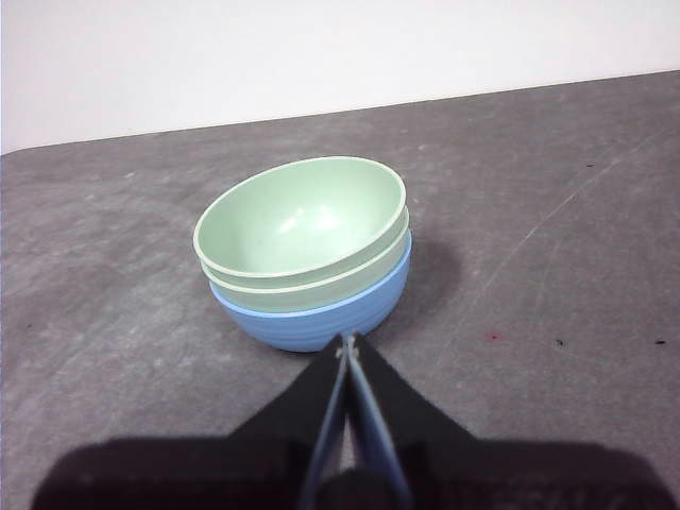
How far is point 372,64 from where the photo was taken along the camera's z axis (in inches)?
28.43

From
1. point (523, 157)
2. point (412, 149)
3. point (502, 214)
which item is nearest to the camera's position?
point (502, 214)

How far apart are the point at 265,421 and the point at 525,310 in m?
0.263

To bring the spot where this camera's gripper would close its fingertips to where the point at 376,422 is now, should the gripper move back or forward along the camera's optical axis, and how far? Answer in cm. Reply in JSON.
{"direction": "back", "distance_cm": 4.7}

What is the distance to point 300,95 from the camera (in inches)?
30.40

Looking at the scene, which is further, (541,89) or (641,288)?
(541,89)

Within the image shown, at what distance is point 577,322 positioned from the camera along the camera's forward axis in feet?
0.971

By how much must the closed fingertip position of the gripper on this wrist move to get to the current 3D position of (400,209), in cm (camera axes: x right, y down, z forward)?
(3.0, -5.1, 13.9)

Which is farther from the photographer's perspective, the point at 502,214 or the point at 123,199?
the point at 123,199

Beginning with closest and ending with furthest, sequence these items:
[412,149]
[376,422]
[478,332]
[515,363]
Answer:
[376,422] < [515,363] < [478,332] < [412,149]

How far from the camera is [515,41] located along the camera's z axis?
0.666 m

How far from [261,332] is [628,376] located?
0.203m

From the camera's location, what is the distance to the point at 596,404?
24.6cm

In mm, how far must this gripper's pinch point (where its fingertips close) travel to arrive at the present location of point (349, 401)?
19

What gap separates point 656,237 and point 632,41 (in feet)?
1.378

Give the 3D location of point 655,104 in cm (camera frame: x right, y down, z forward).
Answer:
(35.4, -17.2, 55.5)

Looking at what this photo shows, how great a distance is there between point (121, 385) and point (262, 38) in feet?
1.921

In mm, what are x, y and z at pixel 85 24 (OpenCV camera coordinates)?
(-424, -369, 775)

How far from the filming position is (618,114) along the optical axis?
0.551m

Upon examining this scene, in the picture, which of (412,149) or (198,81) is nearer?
(412,149)

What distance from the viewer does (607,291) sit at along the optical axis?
0.314 metres

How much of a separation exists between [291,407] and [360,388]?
19 millimetres

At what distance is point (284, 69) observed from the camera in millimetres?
753

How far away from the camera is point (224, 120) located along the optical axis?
824 mm

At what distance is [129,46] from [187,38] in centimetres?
10.7

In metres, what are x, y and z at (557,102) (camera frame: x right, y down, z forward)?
(0.270, -0.195, 0.623)

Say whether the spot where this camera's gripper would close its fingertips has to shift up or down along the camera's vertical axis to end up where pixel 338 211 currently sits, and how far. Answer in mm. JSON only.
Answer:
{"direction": "up", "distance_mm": 58}
